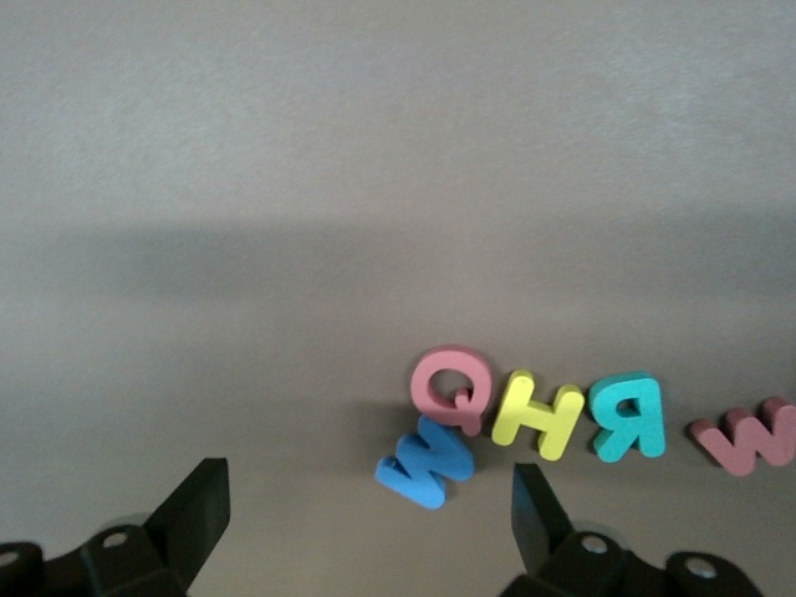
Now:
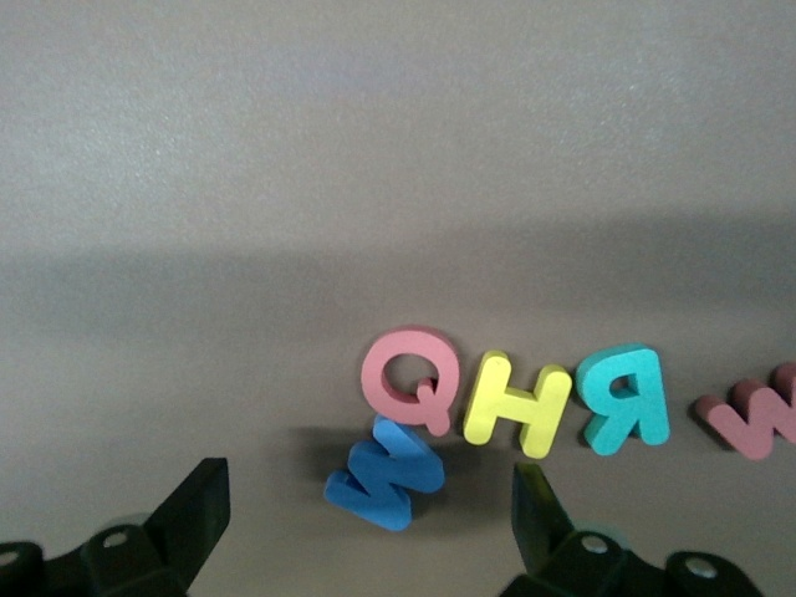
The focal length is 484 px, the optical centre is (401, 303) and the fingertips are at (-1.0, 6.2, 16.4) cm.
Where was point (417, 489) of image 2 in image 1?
[451, 477]
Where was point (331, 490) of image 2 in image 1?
[380, 472]
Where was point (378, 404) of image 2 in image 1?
[423, 408]
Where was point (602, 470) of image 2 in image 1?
[606, 474]
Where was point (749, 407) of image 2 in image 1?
[736, 432]
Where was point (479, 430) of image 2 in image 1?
[504, 434]
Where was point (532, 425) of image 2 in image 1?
[549, 433]
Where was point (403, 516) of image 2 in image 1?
[438, 498]
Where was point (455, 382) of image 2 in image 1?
[487, 393]
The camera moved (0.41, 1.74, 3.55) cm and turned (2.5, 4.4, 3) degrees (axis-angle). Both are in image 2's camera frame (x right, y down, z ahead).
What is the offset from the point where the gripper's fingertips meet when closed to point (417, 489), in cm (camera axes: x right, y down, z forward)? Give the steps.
Same point in image 1: (451, 477)
Lens distortion: small
With the camera's turn undone = (451, 477) rotated by (-2.5, -4.4, -3) degrees = (424, 498)
Shift in y = 498 - 489 = 9 px, too small to triangulate
Estimated depth ≈ 16.6 cm
Right of the camera = (x - centre x) × depth / focal length = (417 - 401) × 16.6 / 484 = 0.5 cm
Down from the camera = (y - centre y) × depth / focal length = (489 - 303) × 16.6 / 484 = 6.4 cm
Offset = (right, down, depth) - fingertips = (0.5, 6.4, 16.6) - (-1.0, 6.2, 16.4) = (1.5, 0.2, 0.2) cm
Between the fingers? yes
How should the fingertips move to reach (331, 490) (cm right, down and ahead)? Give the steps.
Same point in image 1: (380, 472)
Lens distortion: small
With the camera's turn undone = (380, 472) rotated by (-2.5, -4.4, -3) degrees = (352, 499)
Shift in x = 352 - 331 = 21 px
Pixels from centre = 352 - 401 = -49 px
Depth = (focal length × move right - pixels from centre × move ahead) / shift = (484 × 0.41 - (-49) × 3.55) / 21 = (198.44 - (-173.95)) / 21 = 372.39 / 21 = 17.7 cm
Right of the camera = (x - centre x) × depth / focal length = (331 - 401) × 17.7 / 484 = -2.6 cm
Down from the camera = (y - centre y) × depth / focal length = (490 - 303) × 17.7 / 484 = 6.8 cm
Offset = (right, down, depth) - fingertips = (-2.6, 6.8, 17.7) - (-1.0, 6.2, 16.4) = (-1.6, 0.6, 1.3) cm
Between the fingers? maybe
